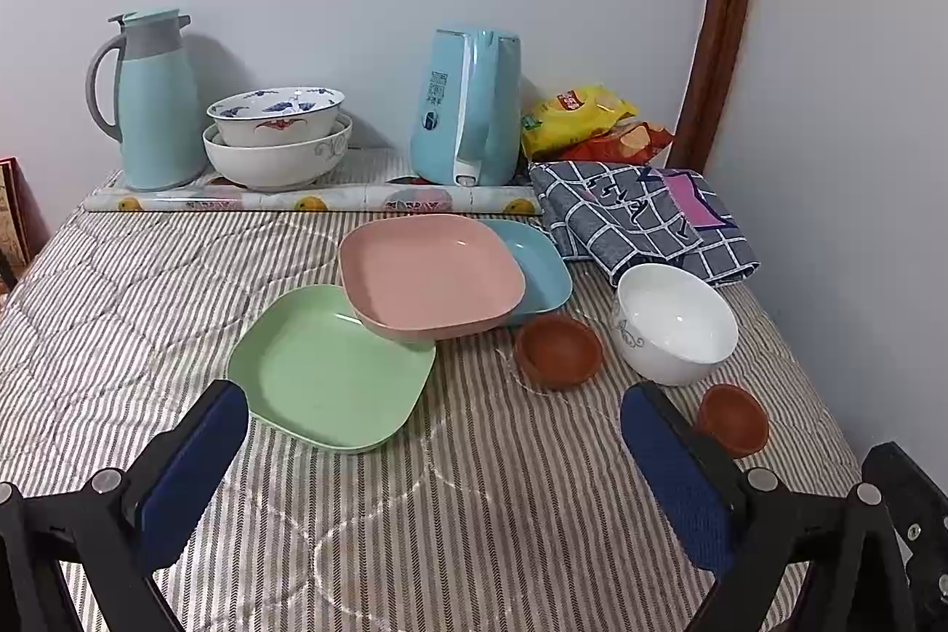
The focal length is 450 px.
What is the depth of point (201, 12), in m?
0.518
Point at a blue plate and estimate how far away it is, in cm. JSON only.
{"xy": [541, 264], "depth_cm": 44.8}
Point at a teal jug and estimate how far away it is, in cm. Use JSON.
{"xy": [155, 100], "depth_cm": 46.4}
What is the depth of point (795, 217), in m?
0.493
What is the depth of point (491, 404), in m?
0.326
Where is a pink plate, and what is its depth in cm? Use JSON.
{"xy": [432, 276], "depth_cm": 38.8}
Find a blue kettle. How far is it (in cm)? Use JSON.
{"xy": [468, 114], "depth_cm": 45.7}
